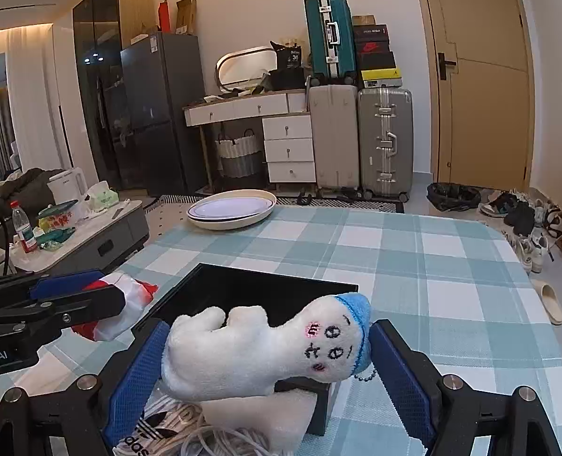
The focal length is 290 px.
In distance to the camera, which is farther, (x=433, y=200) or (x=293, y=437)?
(x=433, y=200)

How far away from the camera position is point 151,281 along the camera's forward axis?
424mm

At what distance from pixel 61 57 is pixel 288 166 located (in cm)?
296.3

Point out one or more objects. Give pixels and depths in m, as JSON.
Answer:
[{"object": "white foam block", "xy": [261, 417], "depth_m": 0.146}, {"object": "white plush toy", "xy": [261, 351], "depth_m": 0.101}]

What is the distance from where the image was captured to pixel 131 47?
185.3 centimetres

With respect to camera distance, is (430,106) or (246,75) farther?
(246,75)

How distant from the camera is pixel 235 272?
0.982ft

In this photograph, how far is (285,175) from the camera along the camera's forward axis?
204.0cm

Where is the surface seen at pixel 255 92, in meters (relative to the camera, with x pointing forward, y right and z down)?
(1.856, -0.165, -0.945)

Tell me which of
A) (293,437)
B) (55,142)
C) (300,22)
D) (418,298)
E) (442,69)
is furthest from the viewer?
(55,142)

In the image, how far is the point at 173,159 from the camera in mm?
2233

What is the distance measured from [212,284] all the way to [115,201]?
109.9 centimetres

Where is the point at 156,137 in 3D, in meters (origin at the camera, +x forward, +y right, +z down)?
(2.195, -1.034, -0.778)

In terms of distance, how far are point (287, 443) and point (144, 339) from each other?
110 millimetres

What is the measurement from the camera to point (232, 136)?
2415 millimetres

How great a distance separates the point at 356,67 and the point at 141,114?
175.5 centimetres

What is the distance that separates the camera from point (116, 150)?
2.538 meters

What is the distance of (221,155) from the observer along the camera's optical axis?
2.134 metres
